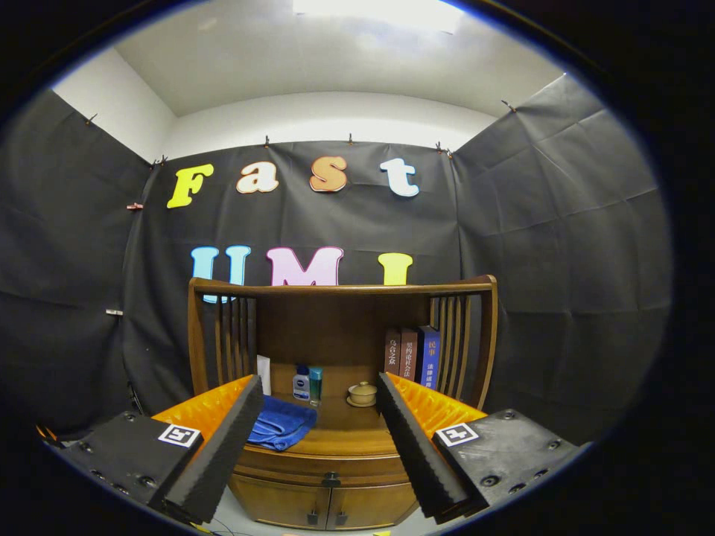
[request] how far the folded blue cloth located at x=281, y=421 from the surface at x=223, y=371
[inches] Digits only.
[reply] 7.3
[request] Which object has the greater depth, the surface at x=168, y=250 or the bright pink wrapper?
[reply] no bright pink wrapper visible
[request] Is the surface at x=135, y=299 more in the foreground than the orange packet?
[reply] not found
[request] Locate a small blue bottle and estimate the distance from the camera (inches).
[reply] x=301, y=384, 24.0 in
[request] Checking: how far is the surface at x=360, y=171 from my camera right now? [inches] Digits only.
[reply] 46.7
[request] saucer visible?
[reply] yep
